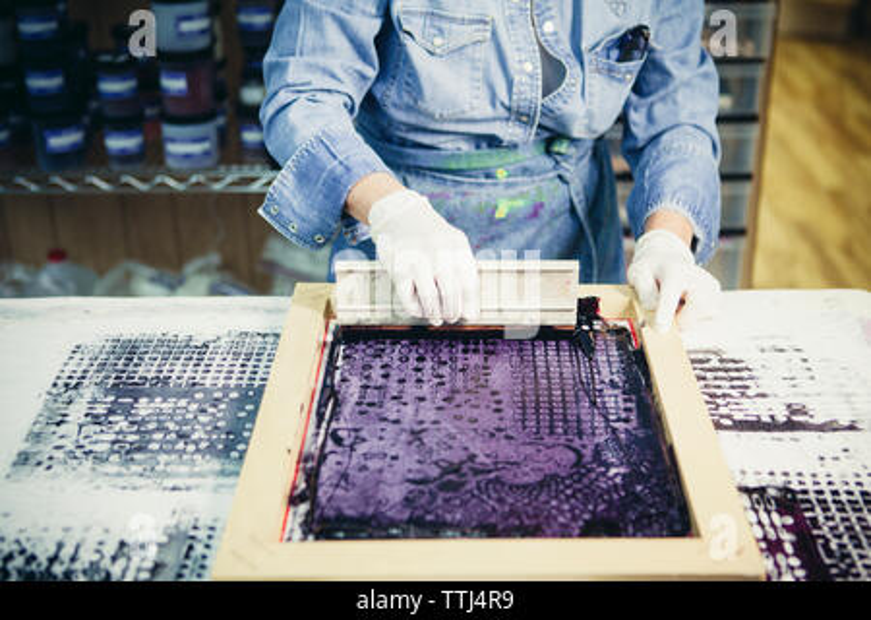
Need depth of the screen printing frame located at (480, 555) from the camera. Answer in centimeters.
125.0 cm

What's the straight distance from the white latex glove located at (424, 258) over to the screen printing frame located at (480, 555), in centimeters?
38.8 cm

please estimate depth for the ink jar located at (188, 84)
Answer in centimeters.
227.7 cm

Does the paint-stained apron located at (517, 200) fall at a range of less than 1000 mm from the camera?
no

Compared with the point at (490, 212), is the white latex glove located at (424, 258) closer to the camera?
yes

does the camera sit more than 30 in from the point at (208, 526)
yes

